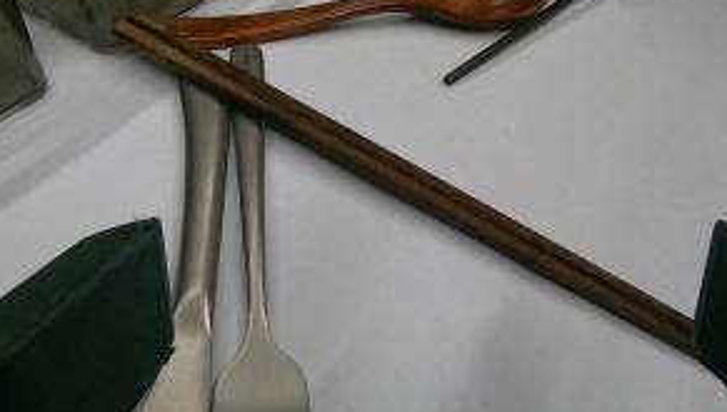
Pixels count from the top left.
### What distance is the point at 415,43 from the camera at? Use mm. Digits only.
242

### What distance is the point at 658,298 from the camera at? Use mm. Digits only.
167

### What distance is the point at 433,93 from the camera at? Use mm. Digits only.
221

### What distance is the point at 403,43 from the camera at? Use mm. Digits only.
241

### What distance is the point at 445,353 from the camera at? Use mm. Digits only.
149

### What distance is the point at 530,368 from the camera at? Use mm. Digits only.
149

